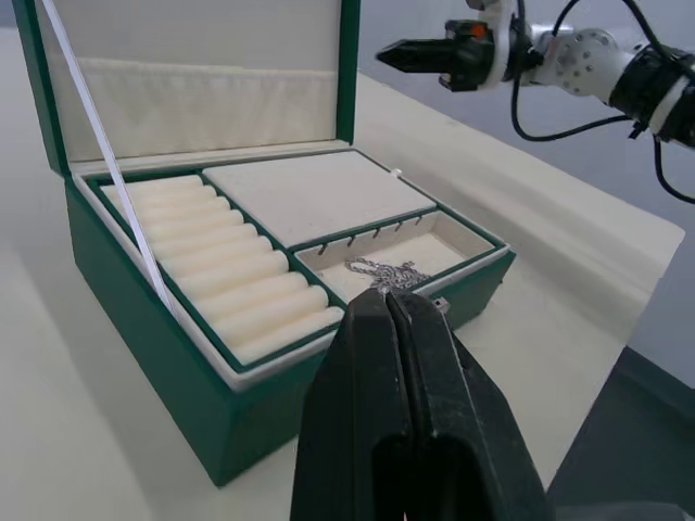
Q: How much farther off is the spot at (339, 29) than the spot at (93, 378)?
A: 142 millimeters
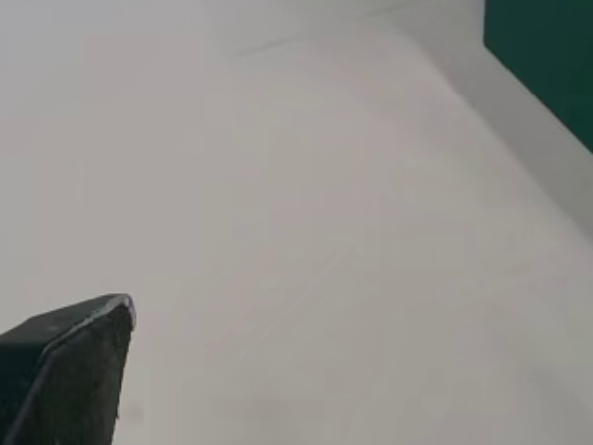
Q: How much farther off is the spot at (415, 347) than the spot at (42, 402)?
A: 133 millimeters
